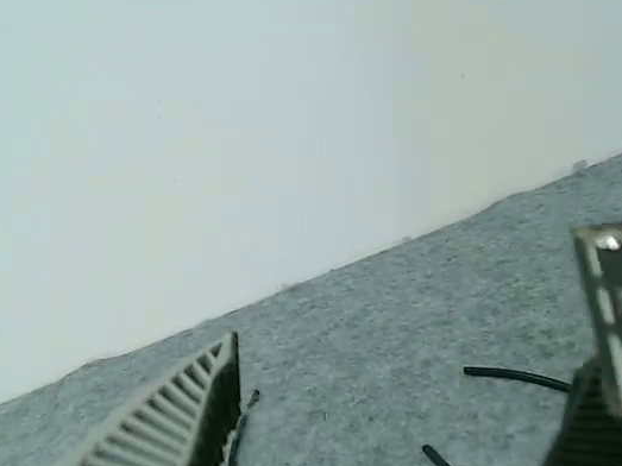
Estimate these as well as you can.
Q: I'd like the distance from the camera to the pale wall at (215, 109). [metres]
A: 0.427 metres
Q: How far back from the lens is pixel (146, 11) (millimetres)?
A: 393 millimetres
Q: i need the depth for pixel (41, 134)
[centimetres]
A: 39.9 centimetres
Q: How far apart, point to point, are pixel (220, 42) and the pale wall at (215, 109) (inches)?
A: 2.0 inches
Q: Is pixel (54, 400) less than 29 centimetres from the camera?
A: no
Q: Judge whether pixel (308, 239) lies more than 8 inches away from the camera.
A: yes
